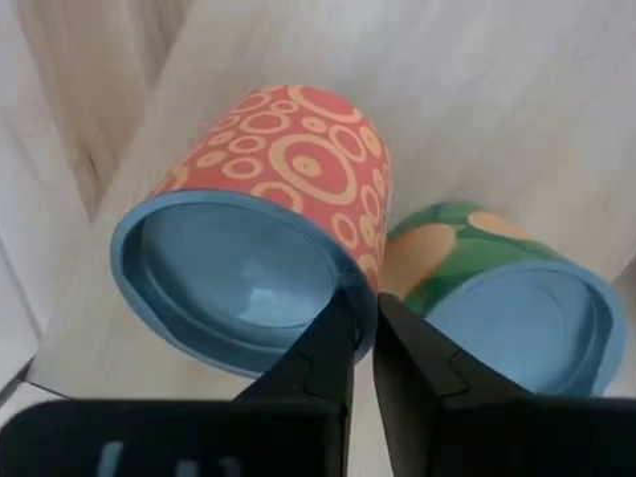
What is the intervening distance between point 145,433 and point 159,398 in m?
0.181

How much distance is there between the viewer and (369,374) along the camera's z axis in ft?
0.625

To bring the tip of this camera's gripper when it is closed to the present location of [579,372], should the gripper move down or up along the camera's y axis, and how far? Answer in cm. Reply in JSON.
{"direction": "down", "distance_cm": 2.2}

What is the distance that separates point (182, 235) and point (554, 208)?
0.142m

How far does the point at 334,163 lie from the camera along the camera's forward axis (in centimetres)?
10.2

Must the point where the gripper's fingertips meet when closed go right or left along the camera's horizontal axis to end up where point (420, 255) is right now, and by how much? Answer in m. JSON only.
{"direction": "right", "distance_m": 0.021}

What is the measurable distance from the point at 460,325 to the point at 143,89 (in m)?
0.160

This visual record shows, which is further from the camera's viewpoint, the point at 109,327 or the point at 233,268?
the point at 109,327

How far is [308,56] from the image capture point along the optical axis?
14.4 centimetres

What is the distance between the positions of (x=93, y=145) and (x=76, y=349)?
0.089m

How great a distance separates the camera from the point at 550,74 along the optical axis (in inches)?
5.94

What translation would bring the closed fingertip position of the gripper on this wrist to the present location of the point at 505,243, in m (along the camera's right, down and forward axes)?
(0.044, -0.018, 0.018)

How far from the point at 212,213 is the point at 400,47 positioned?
0.296 feet

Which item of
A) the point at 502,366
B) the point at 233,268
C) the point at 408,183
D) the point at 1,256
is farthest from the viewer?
the point at 1,256

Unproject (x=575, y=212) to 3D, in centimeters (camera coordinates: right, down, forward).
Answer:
(10.2, -1.0, 16.9)

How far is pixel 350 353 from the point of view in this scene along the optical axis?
0.254ft

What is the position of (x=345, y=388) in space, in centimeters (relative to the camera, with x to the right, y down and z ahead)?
(0.4, 2.2, 6.3)

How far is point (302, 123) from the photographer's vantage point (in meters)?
0.109

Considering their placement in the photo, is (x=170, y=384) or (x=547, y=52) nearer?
(x=547, y=52)

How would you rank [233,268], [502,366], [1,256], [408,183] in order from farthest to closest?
1. [1,256]
2. [408,183]
3. [502,366]
4. [233,268]

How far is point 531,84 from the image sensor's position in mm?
151

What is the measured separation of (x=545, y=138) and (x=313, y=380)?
0.140m

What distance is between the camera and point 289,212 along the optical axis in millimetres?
85

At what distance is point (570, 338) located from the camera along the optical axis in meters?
0.128

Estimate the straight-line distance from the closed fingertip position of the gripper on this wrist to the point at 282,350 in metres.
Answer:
0.023

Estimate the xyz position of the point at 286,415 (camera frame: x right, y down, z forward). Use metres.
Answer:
(-0.003, 0.015, 0.035)

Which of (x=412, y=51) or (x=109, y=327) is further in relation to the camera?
(x=109, y=327)
